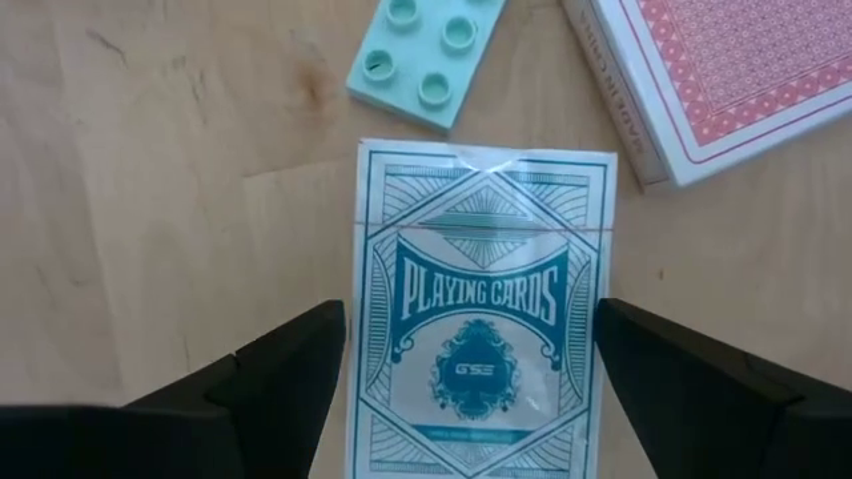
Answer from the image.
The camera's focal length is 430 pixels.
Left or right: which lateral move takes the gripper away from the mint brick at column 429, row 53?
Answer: right
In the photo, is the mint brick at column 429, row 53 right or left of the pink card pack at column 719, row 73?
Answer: left
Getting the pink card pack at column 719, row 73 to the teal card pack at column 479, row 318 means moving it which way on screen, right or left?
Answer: left
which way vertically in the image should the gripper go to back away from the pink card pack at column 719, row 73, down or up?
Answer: down
